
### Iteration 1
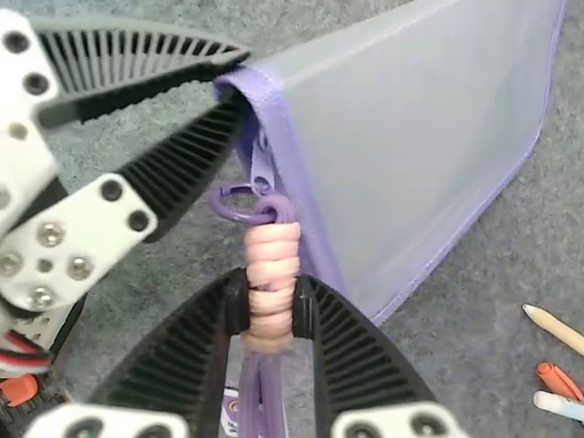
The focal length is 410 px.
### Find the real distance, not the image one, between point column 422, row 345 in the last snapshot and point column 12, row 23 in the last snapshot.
28cm

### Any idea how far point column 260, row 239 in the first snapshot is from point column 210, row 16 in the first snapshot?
20cm


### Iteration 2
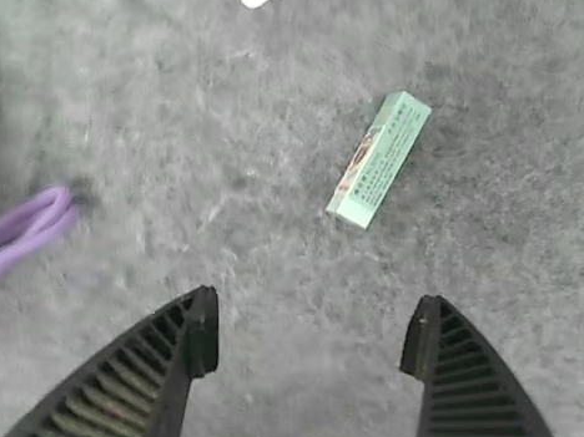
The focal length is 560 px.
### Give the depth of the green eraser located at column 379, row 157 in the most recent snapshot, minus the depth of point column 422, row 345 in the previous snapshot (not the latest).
-4cm

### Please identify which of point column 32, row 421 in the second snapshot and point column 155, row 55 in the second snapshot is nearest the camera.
Point column 32, row 421 in the second snapshot

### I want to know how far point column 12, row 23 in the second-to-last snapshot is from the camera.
10cm

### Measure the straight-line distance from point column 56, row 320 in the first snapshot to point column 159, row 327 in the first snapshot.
20cm

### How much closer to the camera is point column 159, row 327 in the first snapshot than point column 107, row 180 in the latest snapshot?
15cm

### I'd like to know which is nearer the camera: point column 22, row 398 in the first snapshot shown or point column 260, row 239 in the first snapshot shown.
Point column 260, row 239 in the first snapshot shown

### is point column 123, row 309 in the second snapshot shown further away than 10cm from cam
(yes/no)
Yes

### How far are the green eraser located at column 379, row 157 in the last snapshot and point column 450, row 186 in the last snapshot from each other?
4cm

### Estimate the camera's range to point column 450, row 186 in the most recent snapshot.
26cm

